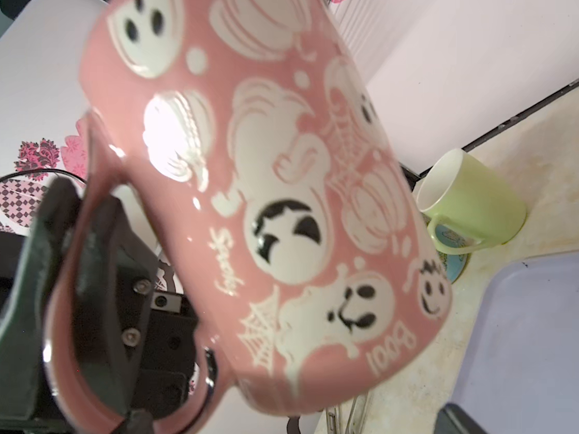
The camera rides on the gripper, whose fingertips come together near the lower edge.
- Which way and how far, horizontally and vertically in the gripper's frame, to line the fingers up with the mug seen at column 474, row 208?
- 0.202 m to the right; 0.068 m down
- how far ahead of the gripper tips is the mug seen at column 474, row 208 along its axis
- around 0.303 m
